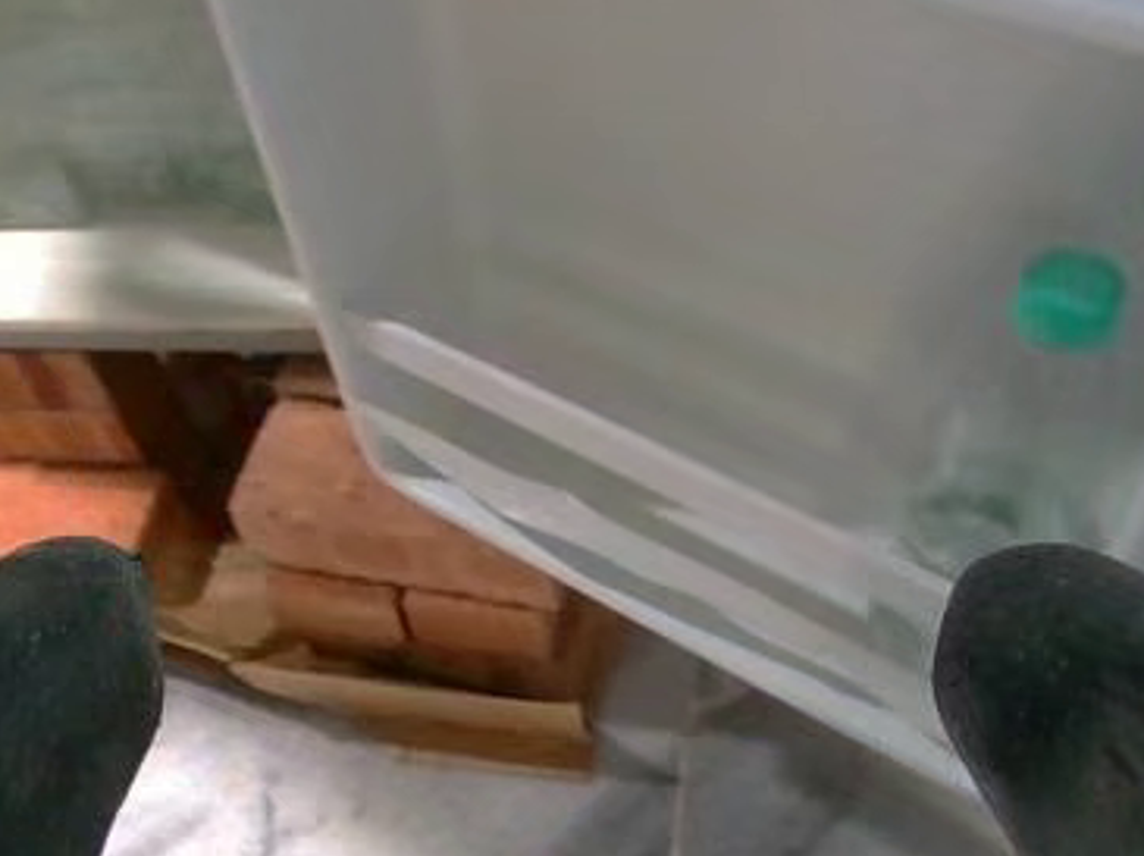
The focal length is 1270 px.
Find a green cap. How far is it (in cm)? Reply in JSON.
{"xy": [1064, 308], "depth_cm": 36.0}
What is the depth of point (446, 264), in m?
0.54
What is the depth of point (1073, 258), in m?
0.35
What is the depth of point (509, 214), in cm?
51.2
